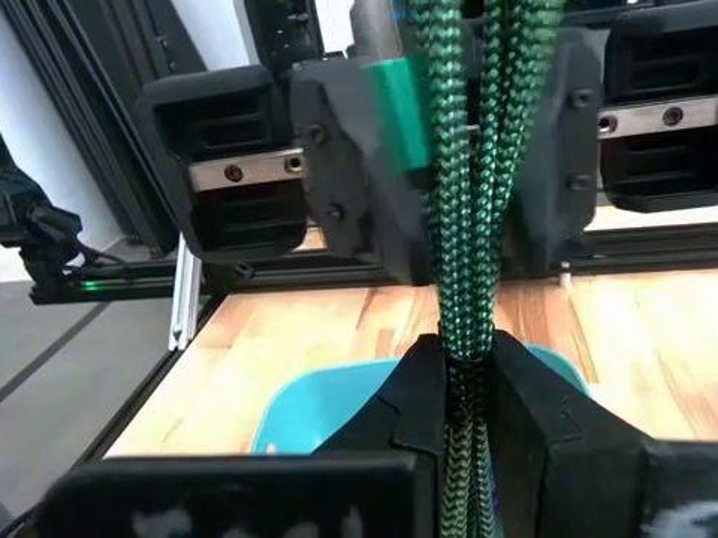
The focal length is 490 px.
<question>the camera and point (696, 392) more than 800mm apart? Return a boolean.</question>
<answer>false</answer>
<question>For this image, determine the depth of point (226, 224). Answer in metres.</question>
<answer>0.154m</answer>
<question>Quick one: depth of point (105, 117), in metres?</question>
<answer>2.547m</answer>
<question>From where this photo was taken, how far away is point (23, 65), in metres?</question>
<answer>2.518m</answer>
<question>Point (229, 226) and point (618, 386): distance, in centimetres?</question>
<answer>34.9cm</answer>
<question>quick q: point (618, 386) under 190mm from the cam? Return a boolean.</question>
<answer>false</answer>
